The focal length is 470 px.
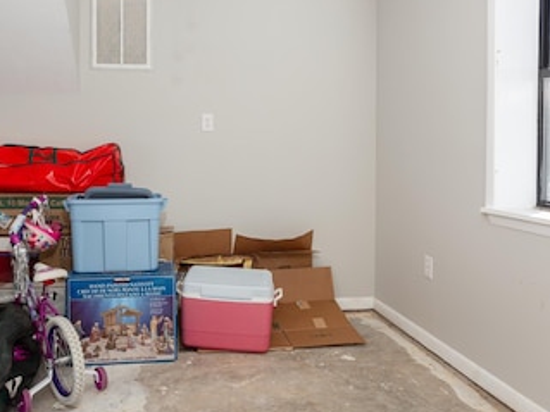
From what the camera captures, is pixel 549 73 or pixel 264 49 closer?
pixel 549 73

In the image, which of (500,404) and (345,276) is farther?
(345,276)

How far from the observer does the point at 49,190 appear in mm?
2643

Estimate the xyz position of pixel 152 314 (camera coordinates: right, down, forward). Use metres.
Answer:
(-0.64, 0.55, 2.46)

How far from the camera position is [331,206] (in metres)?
3.30

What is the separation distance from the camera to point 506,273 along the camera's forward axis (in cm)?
220

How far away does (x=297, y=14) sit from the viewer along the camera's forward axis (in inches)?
122

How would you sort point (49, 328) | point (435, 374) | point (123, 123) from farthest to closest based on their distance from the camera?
point (123, 123)
point (435, 374)
point (49, 328)

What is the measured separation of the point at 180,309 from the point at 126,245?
514 mm

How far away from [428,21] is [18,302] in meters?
2.60

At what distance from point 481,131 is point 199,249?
1.73m

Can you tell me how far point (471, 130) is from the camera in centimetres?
235

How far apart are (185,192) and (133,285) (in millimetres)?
836

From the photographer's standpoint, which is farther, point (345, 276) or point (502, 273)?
point (345, 276)

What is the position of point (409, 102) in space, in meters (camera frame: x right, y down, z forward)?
(0.78, -0.62, 2.86)

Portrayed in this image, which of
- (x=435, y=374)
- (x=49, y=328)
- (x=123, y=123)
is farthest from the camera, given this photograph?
(x=123, y=123)

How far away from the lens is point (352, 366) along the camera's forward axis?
2521mm

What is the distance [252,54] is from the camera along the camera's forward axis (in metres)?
3.06

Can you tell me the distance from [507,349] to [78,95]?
264 centimetres

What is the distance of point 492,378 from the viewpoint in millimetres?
2297

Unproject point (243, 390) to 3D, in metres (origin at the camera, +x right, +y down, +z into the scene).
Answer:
(-0.15, 0.81, 2.22)

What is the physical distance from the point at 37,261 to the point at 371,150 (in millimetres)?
2244

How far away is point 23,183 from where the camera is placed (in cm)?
261
